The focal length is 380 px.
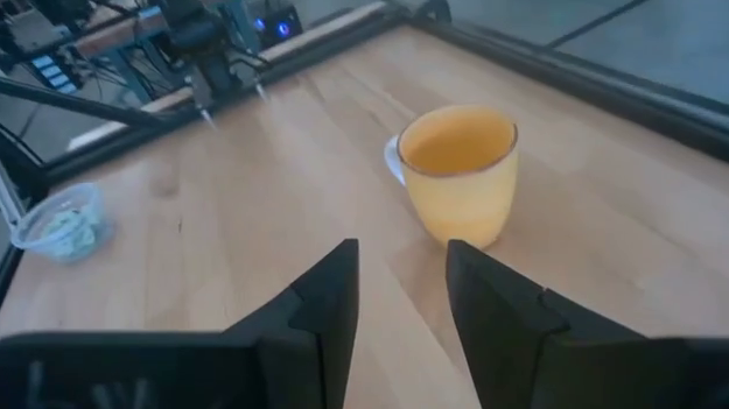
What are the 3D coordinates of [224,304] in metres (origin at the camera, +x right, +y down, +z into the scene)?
(-0.132, 0.094, 0.357)

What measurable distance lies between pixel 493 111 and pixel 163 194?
0.450 meters

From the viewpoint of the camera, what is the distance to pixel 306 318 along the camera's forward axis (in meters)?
0.064

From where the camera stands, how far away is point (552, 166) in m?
0.374

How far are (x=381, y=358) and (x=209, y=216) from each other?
0.290 meters

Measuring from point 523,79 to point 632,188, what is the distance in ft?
0.737

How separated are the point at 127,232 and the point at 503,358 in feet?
1.735

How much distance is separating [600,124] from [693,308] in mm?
216

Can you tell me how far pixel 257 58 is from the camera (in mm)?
710

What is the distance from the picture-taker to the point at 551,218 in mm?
331

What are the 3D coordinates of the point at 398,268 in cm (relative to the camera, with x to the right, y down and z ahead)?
(3.0, 5.6, 33.5)

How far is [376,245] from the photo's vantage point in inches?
14.21

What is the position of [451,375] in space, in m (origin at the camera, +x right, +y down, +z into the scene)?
(0.060, 0.117, 0.260)

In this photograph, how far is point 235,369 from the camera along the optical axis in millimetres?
37

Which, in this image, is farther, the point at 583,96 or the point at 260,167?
the point at 260,167

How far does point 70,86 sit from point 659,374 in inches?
83.70

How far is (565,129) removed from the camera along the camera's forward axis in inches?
16.02

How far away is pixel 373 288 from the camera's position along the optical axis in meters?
0.327

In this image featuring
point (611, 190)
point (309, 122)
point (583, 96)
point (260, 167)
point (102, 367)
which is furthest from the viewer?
point (309, 122)

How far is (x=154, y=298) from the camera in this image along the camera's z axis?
38.6cm

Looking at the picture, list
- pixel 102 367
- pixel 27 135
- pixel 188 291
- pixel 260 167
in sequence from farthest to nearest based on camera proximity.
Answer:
pixel 27 135 → pixel 260 167 → pixel 188 291 → pixel 102 367

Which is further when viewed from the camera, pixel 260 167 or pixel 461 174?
pixel 260 167

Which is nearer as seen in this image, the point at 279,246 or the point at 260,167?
the point at 279,246
